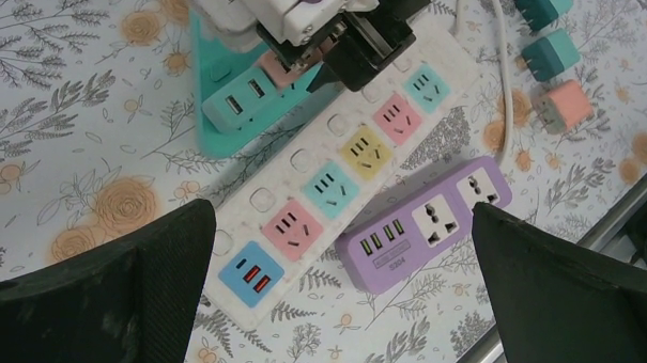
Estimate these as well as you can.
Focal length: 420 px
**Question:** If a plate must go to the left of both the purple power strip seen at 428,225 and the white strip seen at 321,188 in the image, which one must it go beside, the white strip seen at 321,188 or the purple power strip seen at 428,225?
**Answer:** the white strip

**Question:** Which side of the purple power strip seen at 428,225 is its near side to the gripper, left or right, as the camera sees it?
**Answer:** left

